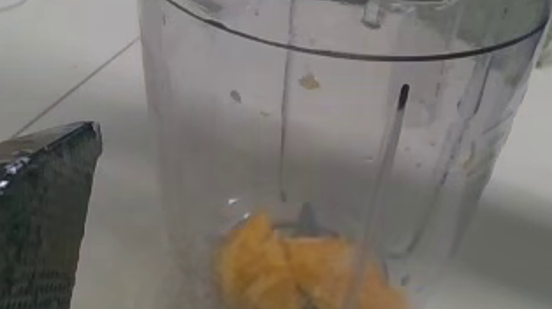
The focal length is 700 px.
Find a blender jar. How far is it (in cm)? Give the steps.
Position in the image: (341, 181)
Endpoints: (153, 119), (525, 90)
Span in pixels = √((525 − 153)² + (119 − 90)²) = 373 px
True span ≈ 10.5 cm
Depth = focal length × true span ÷ span in pixels = 700 × 10.5 ÷ 373 = 19.7 cm
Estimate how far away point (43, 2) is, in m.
0.491
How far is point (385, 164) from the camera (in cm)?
18.2
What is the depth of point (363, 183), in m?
0.186
